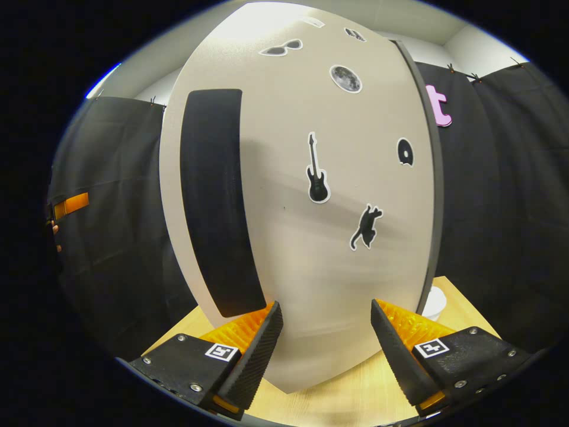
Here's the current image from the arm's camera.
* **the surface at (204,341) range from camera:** 7.0 centimetres
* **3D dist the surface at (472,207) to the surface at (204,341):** 64.4 centimetres
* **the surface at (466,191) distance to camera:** 34.9 centimetres
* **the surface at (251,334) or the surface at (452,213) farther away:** the surface at (452,213)
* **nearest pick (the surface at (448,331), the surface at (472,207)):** the surface at (448,331)
